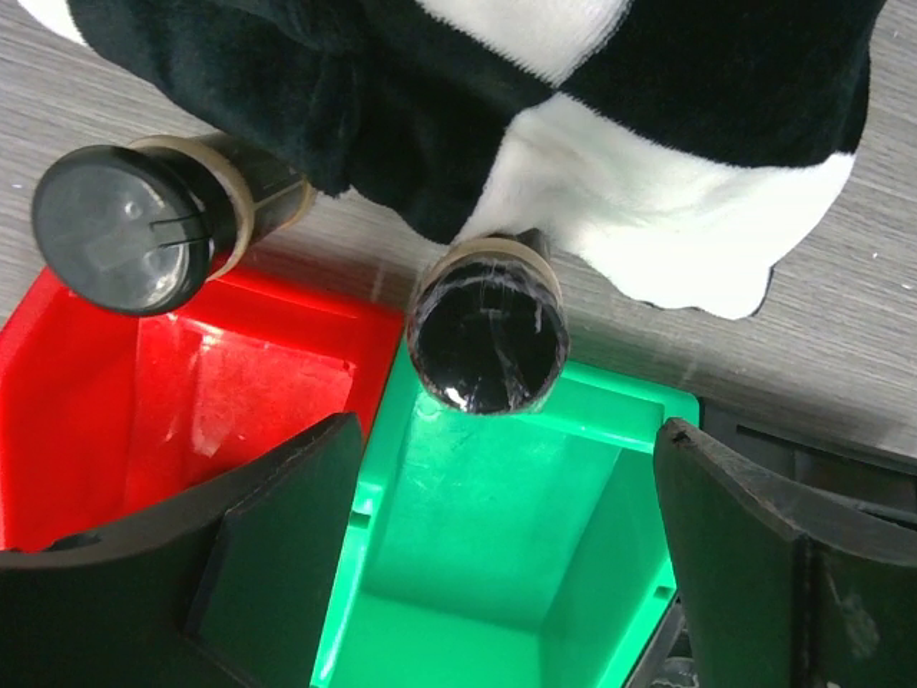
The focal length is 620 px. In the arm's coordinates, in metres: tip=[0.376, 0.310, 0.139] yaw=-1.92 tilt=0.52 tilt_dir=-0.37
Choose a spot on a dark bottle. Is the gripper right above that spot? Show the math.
Dark bottle: pixel (485, 314)
Spot straight below the gripper: (501, 405)
Error right in the picture ≈ -0.004 m
Error up in the picture ≈ 0.025 m
Picture right, in the arm's axes = (cos(yaw), sin(yaw)) = (cos(-1.92), sin(-1.92)) = (-0.342, -0.940)
Picture up, in the arm's axes = (-sin(yaw), cos(yaw)) = (0.940, -0.342)
Move = error right × picture right + error up × picture up = -0.004 × (-0.342, -0.940) + 0.025 × (0.940, -0.342) = (0.025, -0.005) m
New position = tip + move = (0.376, 0.310) + (0.025, -0.005) = (0.401, 0.305) m
Length of the move = √(0.025² + (-0.005)²) = 0.025 m
Lined up (within 0.02 m)? 0.025 ≥ 0.02, so no
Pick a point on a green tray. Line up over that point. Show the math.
Green tray: pixel (502, 591)
Spot straight below the gripper: (501, 405)
Error right in the picture ≈ -0.002 m
Error up in the picture ≈ -0.160 m
Picture right, in the arm's axes = (cos(yaw), sin(yaw)) = (cos(-1.92), sin(-1.92)) = (-0.342, -0.940)
Picture up, in the arm's axes = (-sin(yaw), cos(yaw)) = (0.940, -0.342)
Move = error right × picture right + error up × picture up = -0.002 × (-0.342, -0.940) + (-0.160) × (0.940, -0.342) = (-0.150, 0.057) m
New position = tip + move = (0.376, 0.310) + (-0.150, 0.057) = (0.226, 0.367) m
Length of the move = √((-0.150)² + 0.057²) = 0.160 m
Lined up before moving (within 0.02 m)? 0.160 ≥ 0.02, so no
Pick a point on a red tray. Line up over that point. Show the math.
Red tray: pixel (126, 404)
Spot straight below the gripper: (501, 405)
Error right in the picture ≈ -0.167 m
Error up in the picture ≈ -0.047 m
Picture right, in the arm's axes = (cos(yaw), sin(yaw)) = (cos(-1.92), sin(-1.92)) = (-0.342, -0.940)
Picture up, in the arm's axes = (-sin(yaw), cos(yaw)) = (0.940, -0.342)
Move = error right × picture right + error up × picture up = -0.167 × (-0.342, -0.940) + (-0.047) × (0.940, -0.342) = (0.013, 0.173) m
New position = tip + move = (0.376, 0.310) + (0.013, 0.173) = (0.389, 0.483) m
Length of the move = √(0.013² + 0.173²) = 0.173 m
Lined up before moving (within 0.02 m)? 0.173 ≥ 0.02, so no
